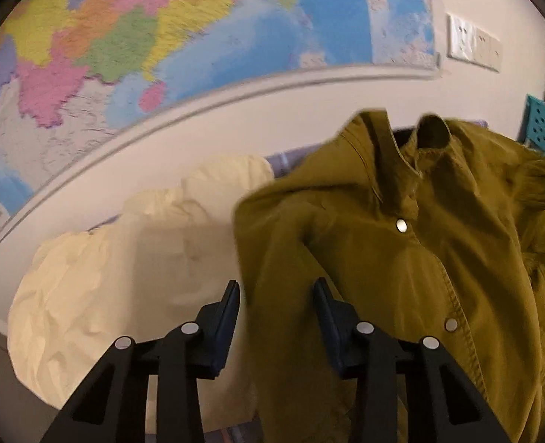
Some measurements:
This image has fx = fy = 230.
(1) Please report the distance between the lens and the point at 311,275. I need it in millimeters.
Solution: About 121 millimeters.
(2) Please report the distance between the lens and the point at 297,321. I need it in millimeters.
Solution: About 110 millimeters.
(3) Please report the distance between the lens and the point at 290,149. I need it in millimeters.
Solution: About 275 millimeters.
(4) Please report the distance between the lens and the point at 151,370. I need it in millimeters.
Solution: About 60 millimeters.
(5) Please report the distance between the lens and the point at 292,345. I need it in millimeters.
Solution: About 107 millimeters.
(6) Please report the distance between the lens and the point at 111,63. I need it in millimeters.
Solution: About 140 millimeters.
